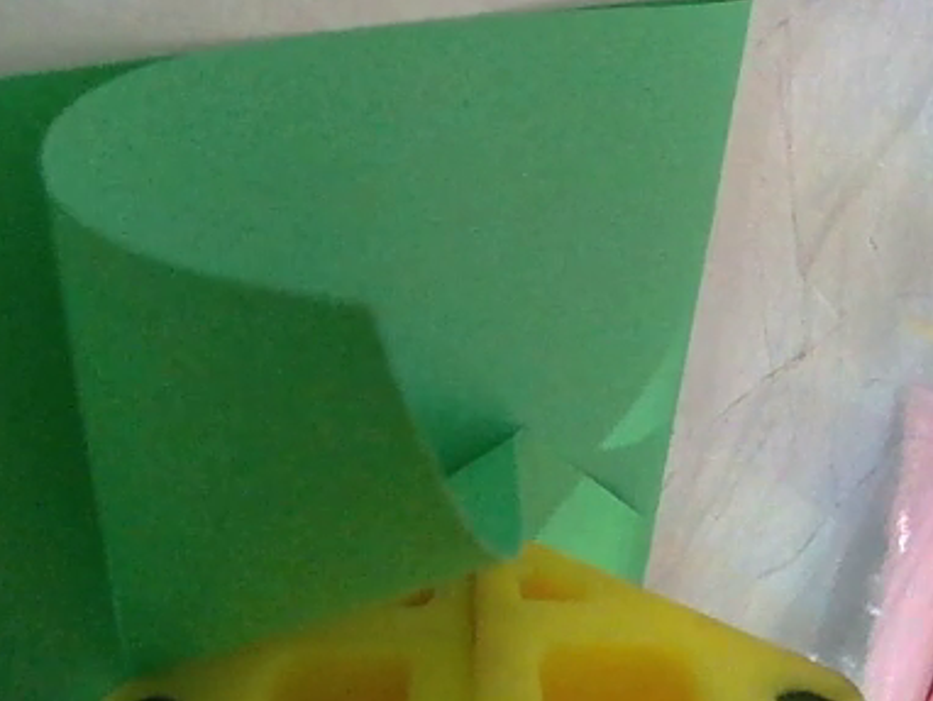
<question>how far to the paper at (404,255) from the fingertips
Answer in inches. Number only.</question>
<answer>1.6</answer>
